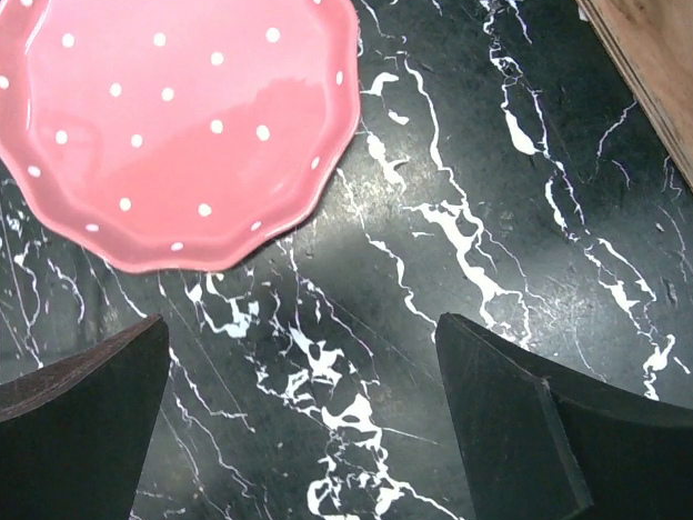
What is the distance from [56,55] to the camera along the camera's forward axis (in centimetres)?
25.0

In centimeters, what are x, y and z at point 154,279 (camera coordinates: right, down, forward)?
(-10.9, 1.1, 26.6)

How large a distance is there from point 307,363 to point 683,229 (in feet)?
0.69

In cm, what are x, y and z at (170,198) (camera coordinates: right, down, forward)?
(-9.5, -3.3, 25.4)

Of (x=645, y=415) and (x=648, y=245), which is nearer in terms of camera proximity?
(x=645, y=415)

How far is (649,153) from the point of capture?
26.0 centimetres

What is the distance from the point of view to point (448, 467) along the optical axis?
0.27 meters

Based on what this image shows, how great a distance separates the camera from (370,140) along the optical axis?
26.1 cm

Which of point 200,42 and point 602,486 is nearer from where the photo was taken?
point 602,486

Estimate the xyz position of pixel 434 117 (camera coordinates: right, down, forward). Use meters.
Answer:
(0.046, -0.076, 0.260)

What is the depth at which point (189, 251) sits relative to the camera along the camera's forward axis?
249 millimetres

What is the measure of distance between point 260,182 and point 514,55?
149 millimetres

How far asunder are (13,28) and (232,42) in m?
0.12

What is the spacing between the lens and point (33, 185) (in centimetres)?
24.3

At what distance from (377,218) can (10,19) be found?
220mm

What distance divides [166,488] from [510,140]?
275 mm

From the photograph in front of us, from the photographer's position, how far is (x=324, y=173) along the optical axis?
0.774ft

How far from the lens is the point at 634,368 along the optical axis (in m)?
0.27

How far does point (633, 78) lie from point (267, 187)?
0.634ft

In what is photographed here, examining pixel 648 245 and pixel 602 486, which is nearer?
pixel 602 486

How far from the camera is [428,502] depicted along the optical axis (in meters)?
0.27
